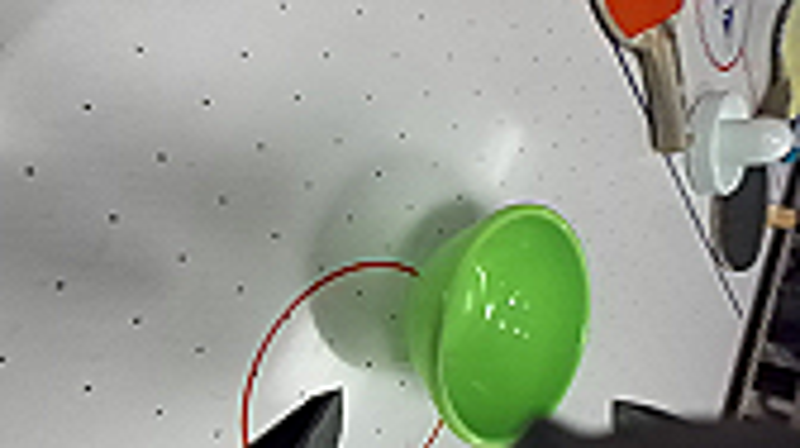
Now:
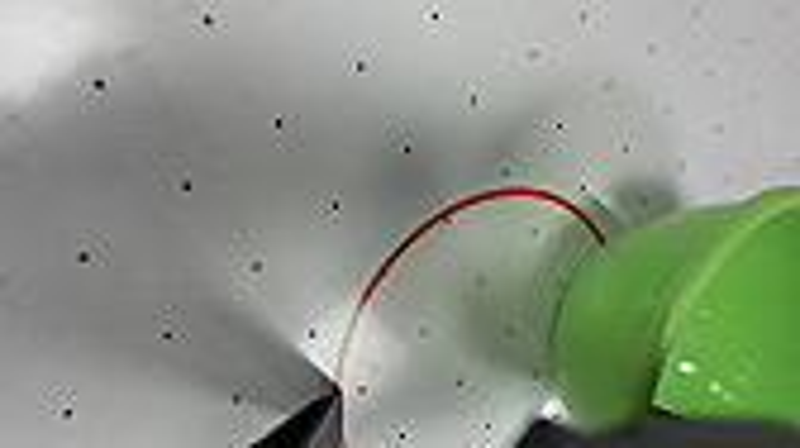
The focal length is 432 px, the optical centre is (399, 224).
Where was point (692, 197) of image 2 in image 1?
[478, 211]
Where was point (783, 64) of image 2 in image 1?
[514, 91]
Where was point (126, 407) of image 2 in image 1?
out of view
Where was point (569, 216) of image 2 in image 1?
[383, 269]
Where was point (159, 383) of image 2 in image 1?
out of view
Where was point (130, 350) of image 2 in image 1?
out of view
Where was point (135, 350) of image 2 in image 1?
out of view
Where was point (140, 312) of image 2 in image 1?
out of view
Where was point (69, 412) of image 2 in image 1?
out of view
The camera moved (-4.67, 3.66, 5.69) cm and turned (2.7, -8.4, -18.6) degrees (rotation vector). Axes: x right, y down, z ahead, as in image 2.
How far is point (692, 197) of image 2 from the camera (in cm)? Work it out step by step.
In image 1: (478, 211)
Lens distortion: small
Corrected for the turn = (478, 211) rotated by (-2.7, 8.4, 18.6) degrees = (541, 268)
Disparity in x = 541 − 692 = -151 px
Pixels from centre = 541 − 399 = 142 px
Depth = (focal length × move right − pixels from centre × move ahead) / disparity = (432 × (-4.67) − 142 × 5.69) / (-151) = (-2017.44 − 807.98) / (-151) = -2825.42 / (-151) = 18.7 cm
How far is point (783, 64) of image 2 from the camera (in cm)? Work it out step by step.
In image 1: (514, 91)
Lens distortion: small
Corrected for the turn = (514, 91) rotated by (-2.7, 8.4, 18.6) degrees = (618, 162)
Disparity in x = 618 − 783 = -165 px
Pixels from centre = 618 − 399 = 219 px
Depth = (focal length × move right − pixels from centre × move ahead) / disparity = (432 × (-4.67) − 219 × 5.69) / (-165) = (-2017.44 − 1246.11) / (-165) = -3263.55 / (-165) = 19.8 cm
